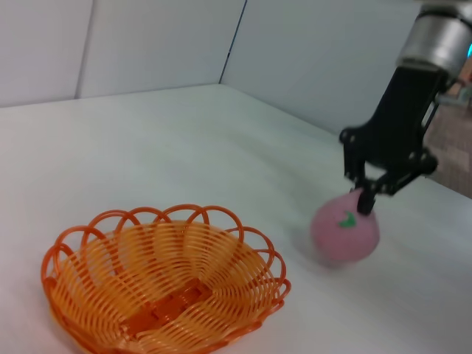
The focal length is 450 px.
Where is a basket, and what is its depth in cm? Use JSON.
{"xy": [161, 283], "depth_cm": 30.9}
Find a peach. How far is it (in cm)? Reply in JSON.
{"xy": [345, 234], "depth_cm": 38.5}
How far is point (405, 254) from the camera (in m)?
0.493
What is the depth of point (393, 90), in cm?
38.1
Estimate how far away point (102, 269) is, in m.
0.287
